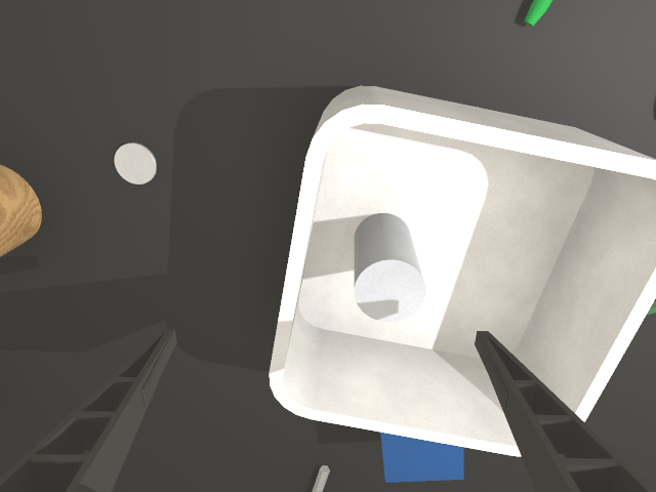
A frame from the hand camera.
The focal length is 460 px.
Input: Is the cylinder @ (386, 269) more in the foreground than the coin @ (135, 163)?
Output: yes
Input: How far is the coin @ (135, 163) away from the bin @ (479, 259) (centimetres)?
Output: 18.9 cm
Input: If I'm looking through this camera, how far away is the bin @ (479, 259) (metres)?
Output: 0.248 m
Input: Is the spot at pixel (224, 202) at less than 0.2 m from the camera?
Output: no
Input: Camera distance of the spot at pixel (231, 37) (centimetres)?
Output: 21.1 cm
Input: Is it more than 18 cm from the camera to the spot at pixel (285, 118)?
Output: yes
